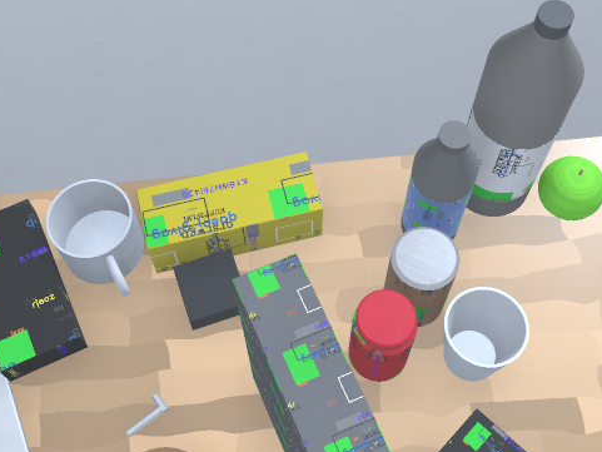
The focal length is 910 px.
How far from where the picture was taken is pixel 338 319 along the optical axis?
982 mm

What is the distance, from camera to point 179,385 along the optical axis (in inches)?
37.54

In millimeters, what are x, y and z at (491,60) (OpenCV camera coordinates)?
(174, -151, 832)

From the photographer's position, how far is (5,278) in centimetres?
96.3

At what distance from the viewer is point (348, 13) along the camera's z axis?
138.1 cm

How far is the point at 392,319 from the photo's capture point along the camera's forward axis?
2.803ft

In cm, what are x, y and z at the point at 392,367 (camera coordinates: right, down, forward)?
(9.0, 13.9, 90.4)

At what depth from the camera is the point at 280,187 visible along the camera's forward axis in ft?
3.179

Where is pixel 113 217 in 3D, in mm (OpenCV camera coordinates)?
(-215, -10, 1029)

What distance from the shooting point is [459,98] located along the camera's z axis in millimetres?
1646

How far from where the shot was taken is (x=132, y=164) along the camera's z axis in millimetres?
1740

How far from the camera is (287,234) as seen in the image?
0.996 metres
